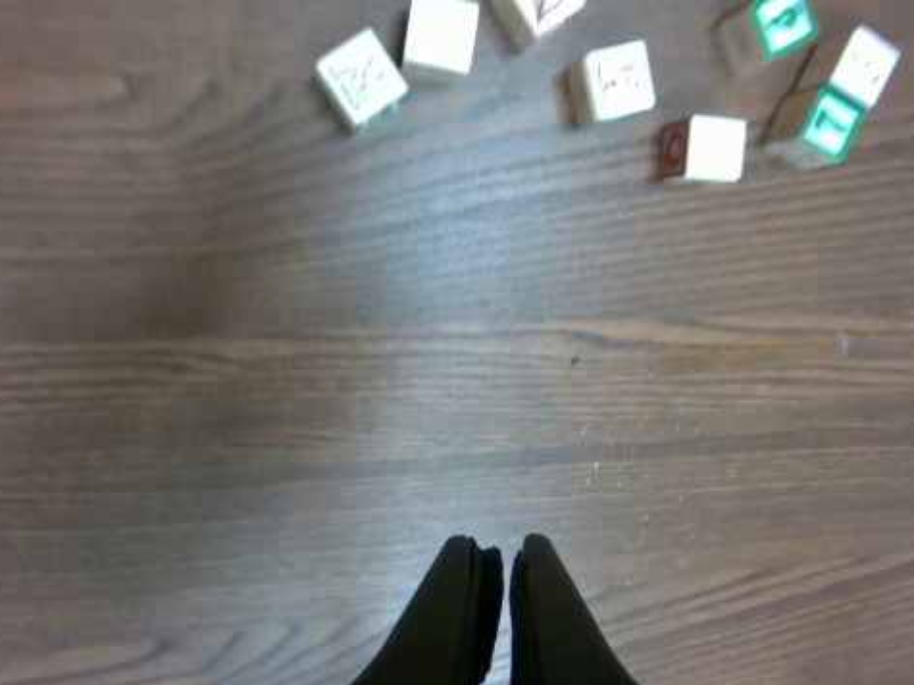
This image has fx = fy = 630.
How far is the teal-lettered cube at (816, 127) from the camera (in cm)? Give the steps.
True size ~ 4.2 cm
Endpoints: (780, 109), (852, 146)
Apparent size = sqrt((852 - 780)**2 + (146 - 109)**2) = 81 px
Distance = focal length * true size / apparent size = 630 * 4.2 / 81 = 32.7 cm
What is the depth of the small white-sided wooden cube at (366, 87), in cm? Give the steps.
True size ~ 3.3 cm
Endpoints: (339, 46), (383, 112)
Apparent size = sqrt((383 - 339)**2 + (112 - 46)**2) = 79 px
Distance = focal length * true size / apparent size = 630 * 3.3 / 79 = 26.3 cm
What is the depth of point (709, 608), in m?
0.397
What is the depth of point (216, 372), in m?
0.313
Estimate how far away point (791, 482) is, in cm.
39.2
